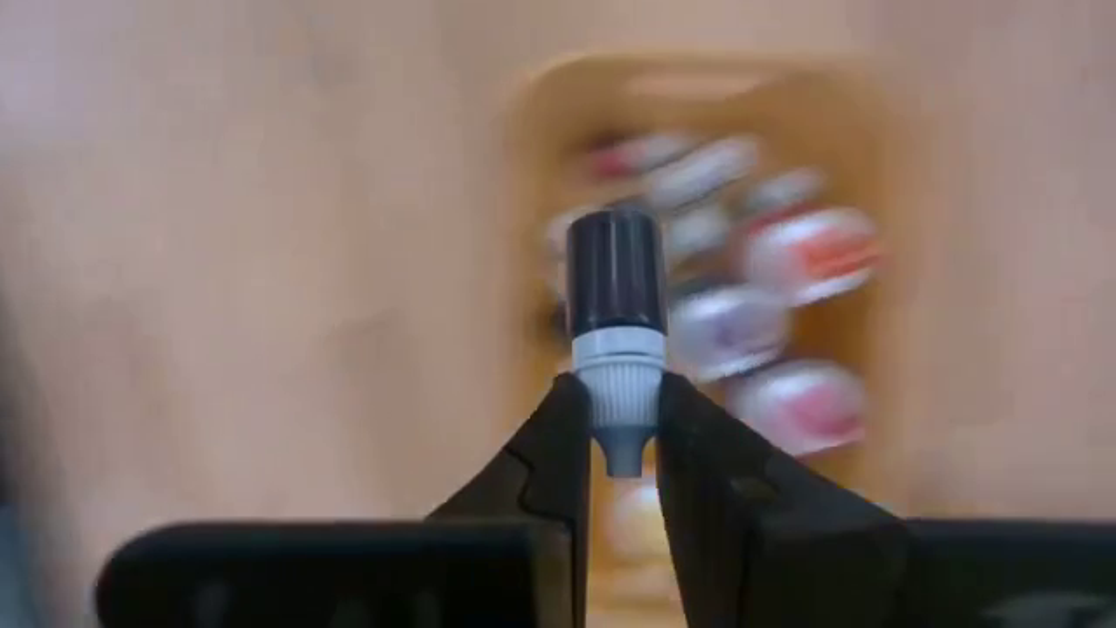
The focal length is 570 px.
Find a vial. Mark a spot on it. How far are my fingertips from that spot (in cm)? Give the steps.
Where the fingertips would meet: at (614, 412), depth ≈ 10.9 cm
Vial: at (614, 293), depth ≈ 10.7 cm
Forward = object depth − fingertip depth = 10.7 − 10.9 = -0.2 cm
Right of the fingertips ≈ 0.0 cm
Down from the fingertips ≈ -2.3 cm
Distance = √(forward² + right² + down²) = √((-0.2)² + 0.0² + (-2.3)²) = 2.3 cm
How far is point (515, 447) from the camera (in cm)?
7.5
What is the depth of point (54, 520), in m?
0.33
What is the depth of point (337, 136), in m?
0.28
